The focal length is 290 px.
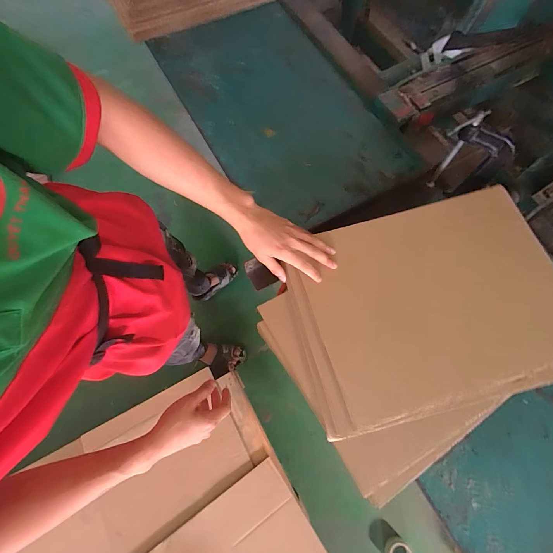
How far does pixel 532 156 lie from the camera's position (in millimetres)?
1538

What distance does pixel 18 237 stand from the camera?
21.9cm

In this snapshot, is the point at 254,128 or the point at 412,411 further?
the point at 254,128

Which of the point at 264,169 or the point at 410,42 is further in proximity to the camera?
the point at 410,42

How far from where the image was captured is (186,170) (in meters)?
0.387

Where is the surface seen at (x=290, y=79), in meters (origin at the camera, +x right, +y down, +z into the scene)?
(0.039, -0.534, 0.780)

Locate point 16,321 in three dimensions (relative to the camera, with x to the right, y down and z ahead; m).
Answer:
(-0.203, 0.035, 0.225)

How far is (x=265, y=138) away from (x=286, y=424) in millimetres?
1117

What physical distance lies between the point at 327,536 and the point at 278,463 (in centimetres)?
39.1

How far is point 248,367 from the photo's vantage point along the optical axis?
1.324 metres

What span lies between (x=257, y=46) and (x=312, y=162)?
42.4cm

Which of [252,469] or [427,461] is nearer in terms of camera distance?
[427,461]

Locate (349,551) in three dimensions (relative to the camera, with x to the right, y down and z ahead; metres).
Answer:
(0.282, 1.057, 1.110)

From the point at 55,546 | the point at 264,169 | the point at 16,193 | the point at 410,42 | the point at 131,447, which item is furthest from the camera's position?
the point at 410,42

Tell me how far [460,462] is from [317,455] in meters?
0.828

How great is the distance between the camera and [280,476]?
3.386 feet

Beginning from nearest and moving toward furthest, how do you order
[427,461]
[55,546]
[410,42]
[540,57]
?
[427,461] < [540,57] < [55,546] < [410,42]

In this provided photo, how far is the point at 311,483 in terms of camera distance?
3.878ft

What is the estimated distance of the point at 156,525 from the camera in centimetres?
101.6

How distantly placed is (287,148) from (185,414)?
23.74 inches

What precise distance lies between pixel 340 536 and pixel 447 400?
3.523ft

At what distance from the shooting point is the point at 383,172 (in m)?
0.670

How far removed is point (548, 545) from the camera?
0.454 meters
